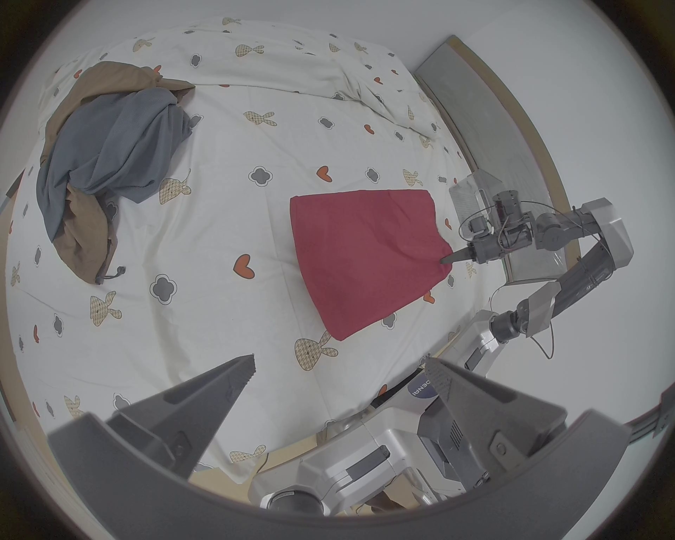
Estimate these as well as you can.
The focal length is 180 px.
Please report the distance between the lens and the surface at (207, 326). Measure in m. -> 0.249m
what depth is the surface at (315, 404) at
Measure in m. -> 0.301m
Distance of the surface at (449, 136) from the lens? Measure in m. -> 0.743m
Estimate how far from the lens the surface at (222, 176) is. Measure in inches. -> 11.2in
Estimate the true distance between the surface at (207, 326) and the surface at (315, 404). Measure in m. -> 0.241m
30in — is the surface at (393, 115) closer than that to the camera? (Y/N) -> Y
